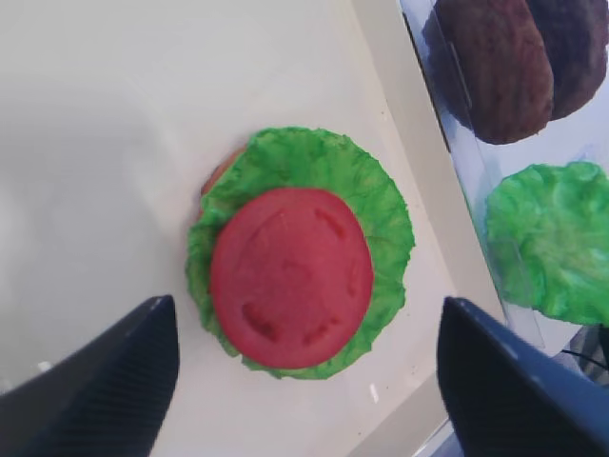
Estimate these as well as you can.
The approach-axis offset between the TCP and the tomato slice near (292, 275) is 0.052 meters.
To be in line with the tomato slice near (292, 275), the fingertips should slide 0.005 meters to the left.
